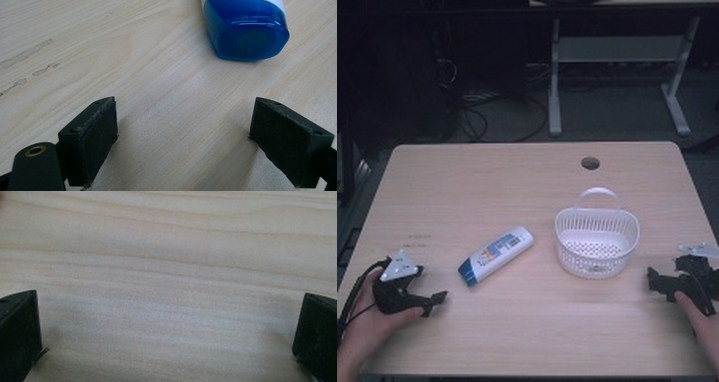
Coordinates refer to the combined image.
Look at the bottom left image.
farther item, point [88, 341] vs point [309, 266]: Point [309, 266].
estimated depth of point [105, 315]: 13.7cm.
point [186, 196] camera range: 17.1cm.
sensor-to-point [336, 286] distance: 15.1cm.
point [214, 329] distance from lens: 13.8cm.
point [152, 355] camera range: 13.1cm.
point [186, 196] distance from point [309, 266]: 8.3cm.
Euclidean distance point [105, 315] to point [88, 341]: 1.6cm.
